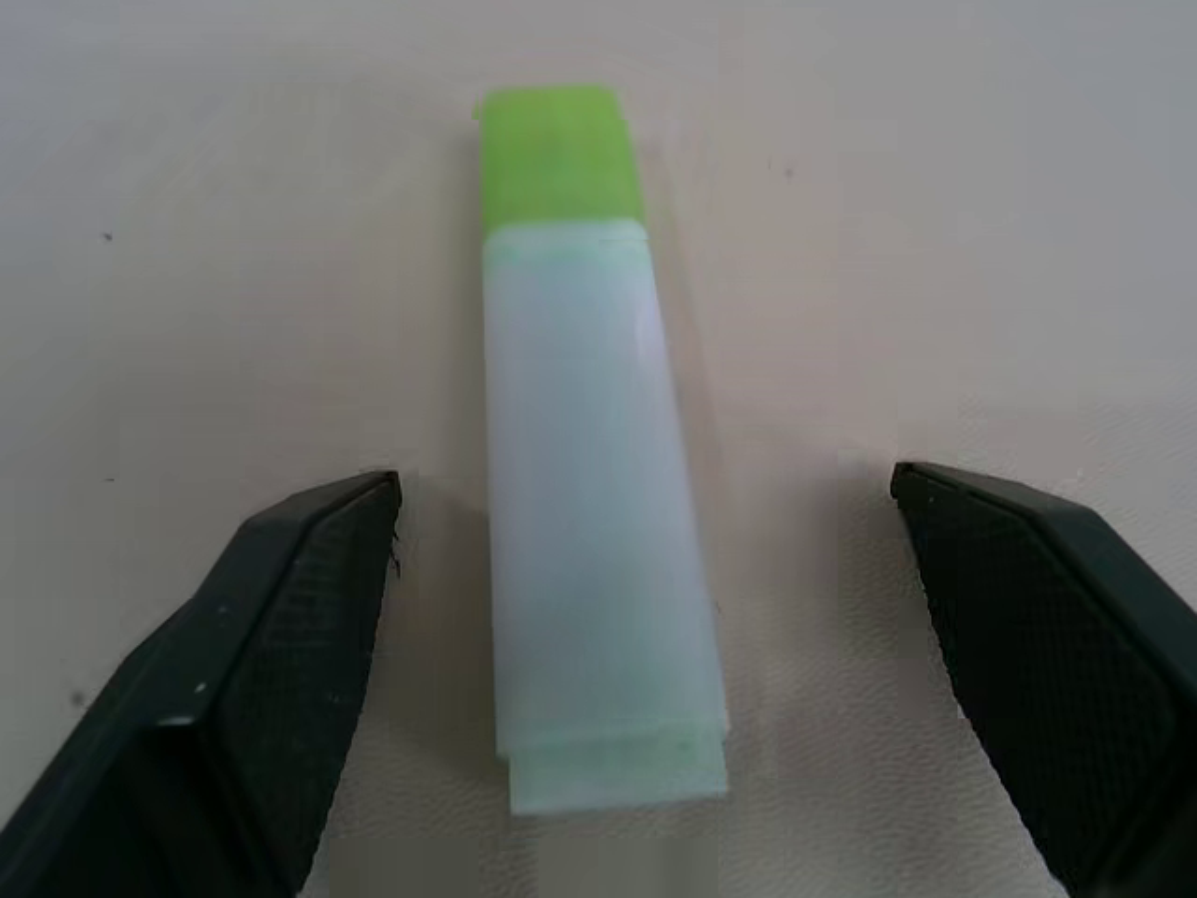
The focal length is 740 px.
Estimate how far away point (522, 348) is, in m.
0.101
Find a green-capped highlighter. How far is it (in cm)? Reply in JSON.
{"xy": [608, 681], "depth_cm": 8.3}
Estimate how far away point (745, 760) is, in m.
0.095
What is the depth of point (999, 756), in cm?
7.6
